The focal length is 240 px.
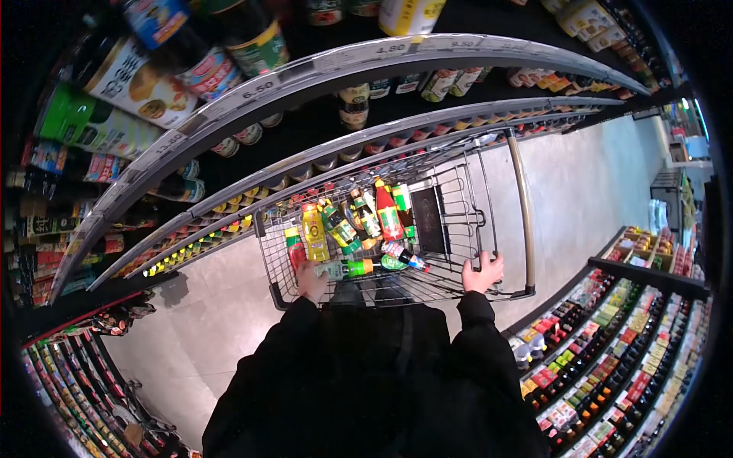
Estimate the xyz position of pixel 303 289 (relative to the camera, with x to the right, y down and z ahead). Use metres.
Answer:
(-0.149, 0.134, 0.563)

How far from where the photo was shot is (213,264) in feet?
4.371

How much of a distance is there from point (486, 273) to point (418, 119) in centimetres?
42.0

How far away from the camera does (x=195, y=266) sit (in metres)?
1.330

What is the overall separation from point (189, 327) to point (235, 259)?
0.720 m

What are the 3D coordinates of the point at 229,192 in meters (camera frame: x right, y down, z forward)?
(-0.328, -0.104, 0.500)

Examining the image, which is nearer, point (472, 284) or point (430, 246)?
point (472, 284)

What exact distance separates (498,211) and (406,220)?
1.006 m

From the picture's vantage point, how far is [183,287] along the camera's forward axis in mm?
1337

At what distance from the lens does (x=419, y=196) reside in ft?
2.609

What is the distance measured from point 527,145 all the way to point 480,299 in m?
1.573

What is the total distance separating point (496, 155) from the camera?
1309 millimetres

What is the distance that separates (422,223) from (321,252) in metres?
0.394

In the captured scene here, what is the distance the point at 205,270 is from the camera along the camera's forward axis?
1.339 meters

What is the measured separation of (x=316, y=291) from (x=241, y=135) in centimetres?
39.9

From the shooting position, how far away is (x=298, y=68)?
0.192m

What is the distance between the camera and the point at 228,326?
133.6 centimetres

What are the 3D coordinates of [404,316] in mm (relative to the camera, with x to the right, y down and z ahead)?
(103, 201, 554)

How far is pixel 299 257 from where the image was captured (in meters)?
0.858
